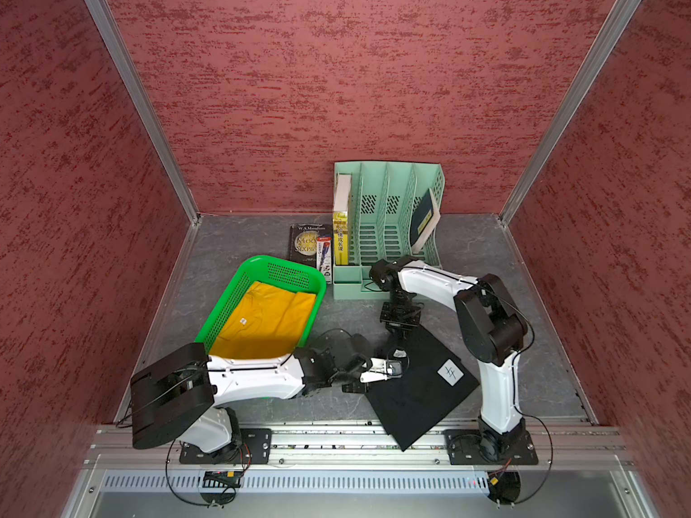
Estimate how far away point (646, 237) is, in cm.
71.1
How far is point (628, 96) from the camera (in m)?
0.754
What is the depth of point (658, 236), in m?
0.685
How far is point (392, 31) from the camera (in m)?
0.789
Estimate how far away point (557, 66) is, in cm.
85.9
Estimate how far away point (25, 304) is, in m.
0.591
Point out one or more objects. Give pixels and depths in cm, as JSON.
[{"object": "aluminium rail frame", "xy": [345, 470], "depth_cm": 74.5}, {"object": "black moon book", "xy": [303, 236], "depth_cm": 114.0}, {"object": "pencil box", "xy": [324, 245], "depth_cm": 109.3}, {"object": "yellow book", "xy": [340, 210], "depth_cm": 86.4}, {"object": "dark green notebook", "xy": [425, 216], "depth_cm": 102.7}]
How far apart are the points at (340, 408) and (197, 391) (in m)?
0.480
